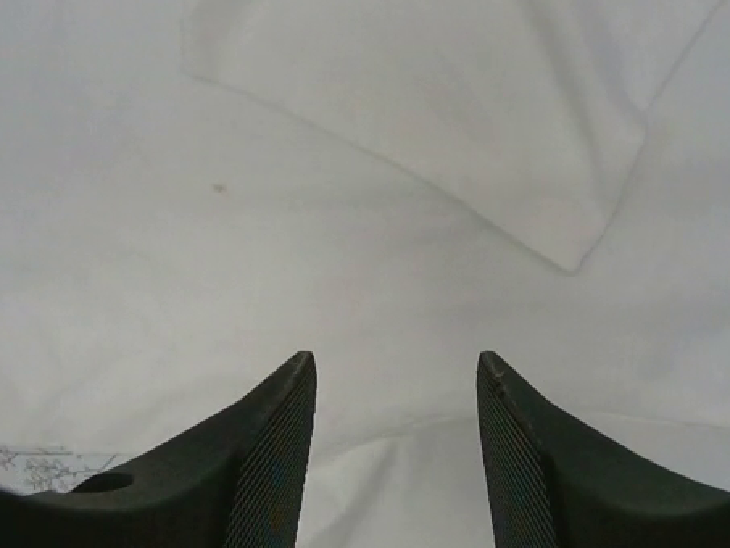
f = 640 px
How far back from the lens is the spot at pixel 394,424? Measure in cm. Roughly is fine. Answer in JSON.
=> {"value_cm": 26}
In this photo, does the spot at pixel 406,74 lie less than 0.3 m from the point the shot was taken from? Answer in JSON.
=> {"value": true}
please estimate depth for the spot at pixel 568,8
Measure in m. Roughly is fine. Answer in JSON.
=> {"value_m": 0.21}
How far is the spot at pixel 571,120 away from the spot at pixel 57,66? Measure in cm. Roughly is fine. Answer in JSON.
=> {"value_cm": 22}
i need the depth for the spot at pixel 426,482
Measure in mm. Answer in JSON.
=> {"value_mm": 262}
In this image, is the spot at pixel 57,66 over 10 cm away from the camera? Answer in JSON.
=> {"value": true}
